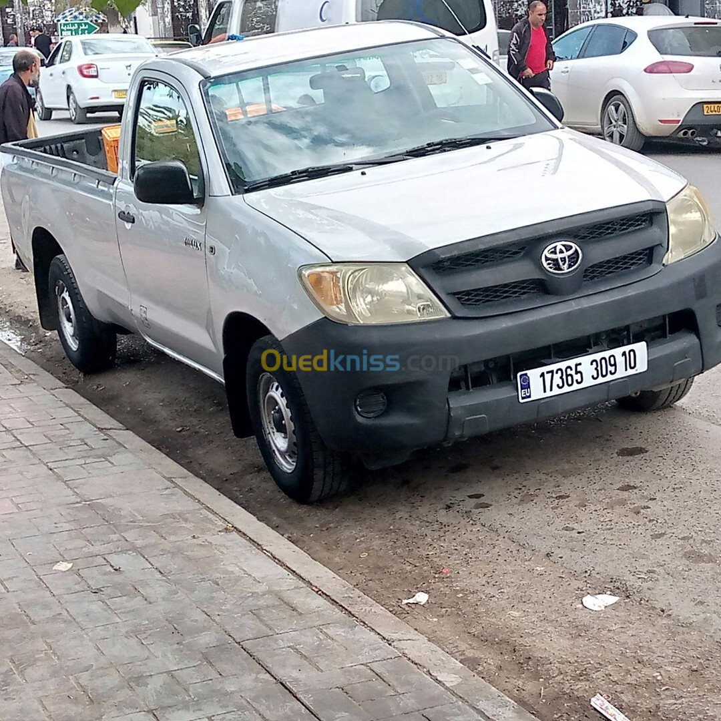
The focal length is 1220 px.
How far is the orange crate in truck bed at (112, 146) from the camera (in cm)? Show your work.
Opposite edges: (112, 125), (112, 172)
Actual size ≈ 32.8 cm
Apparent size = 172 - 125 = 47 px
Distance = focal length × actual size / apparent size = 1220 × 32.8 / 47 = 851.4 cm
